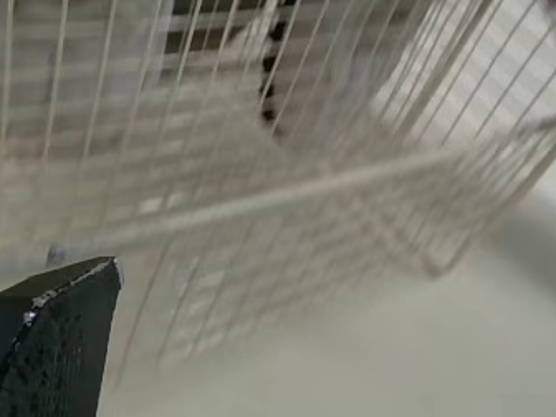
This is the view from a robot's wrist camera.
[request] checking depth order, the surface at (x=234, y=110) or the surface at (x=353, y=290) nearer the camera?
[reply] The surface at (x=353, y=290).
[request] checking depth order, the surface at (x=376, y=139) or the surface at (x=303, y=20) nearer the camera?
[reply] The surface at (x=303, y=20).
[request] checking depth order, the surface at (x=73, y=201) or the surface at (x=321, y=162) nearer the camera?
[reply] The surface at (x=73, y=201).
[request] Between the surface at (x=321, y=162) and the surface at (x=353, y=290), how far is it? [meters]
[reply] 0.082 meters.
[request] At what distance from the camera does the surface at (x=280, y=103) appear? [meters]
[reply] 0.308 meters.
